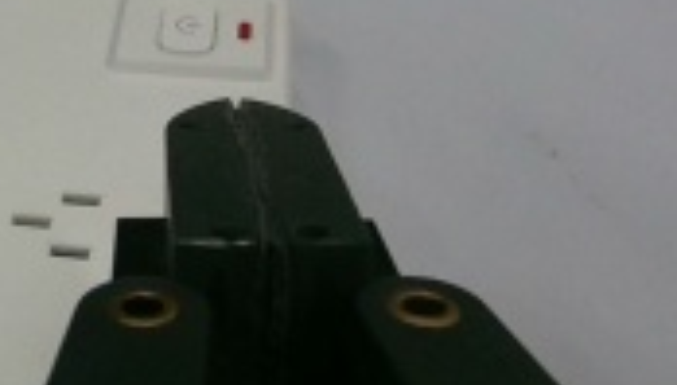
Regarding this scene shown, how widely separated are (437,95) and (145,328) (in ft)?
0.568

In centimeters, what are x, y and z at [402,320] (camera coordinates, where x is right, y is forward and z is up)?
(0.5, 6.9, -1.0)

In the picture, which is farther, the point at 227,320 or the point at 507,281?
the point at 507,281

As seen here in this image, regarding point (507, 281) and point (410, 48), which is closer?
point (507, 281)

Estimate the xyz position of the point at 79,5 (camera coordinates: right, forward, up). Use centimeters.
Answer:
(-6.4, 20.1, 4.6)

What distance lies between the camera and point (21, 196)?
0.165 m

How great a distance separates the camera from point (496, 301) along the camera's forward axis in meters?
0.196

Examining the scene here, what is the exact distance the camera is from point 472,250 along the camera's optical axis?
0.666ft

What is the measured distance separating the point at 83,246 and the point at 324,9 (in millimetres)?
117

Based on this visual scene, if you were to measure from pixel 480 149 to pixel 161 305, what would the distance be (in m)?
0.160

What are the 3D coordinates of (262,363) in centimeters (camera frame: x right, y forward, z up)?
(-0.7, 7.7, -1.5)

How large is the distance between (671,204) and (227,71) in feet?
0.358

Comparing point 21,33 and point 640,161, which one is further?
point 640,161

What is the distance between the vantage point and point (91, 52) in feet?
0.629

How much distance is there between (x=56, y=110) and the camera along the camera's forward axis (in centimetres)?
17.9

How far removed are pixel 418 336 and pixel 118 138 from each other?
0.124m

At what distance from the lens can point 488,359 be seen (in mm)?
66

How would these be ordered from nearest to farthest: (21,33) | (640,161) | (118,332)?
(118,332) < (21,33) < (640,161)

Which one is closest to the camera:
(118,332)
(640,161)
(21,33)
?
(118,332)

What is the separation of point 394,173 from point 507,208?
0.088ft

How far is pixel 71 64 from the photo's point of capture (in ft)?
0.619

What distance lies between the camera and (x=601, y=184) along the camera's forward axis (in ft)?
0.723

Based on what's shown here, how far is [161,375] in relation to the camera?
6.2 centimetres
